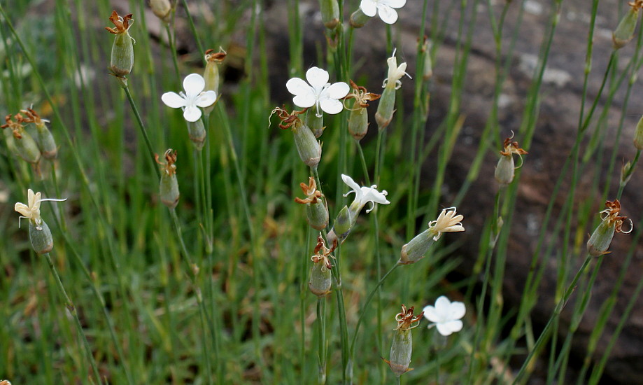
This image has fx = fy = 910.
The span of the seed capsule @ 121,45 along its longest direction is 2.0 cm.
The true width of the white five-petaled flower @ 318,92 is 1.7 cm.
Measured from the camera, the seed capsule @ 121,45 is 27.0 cm away.
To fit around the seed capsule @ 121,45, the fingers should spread 0.6 cm.
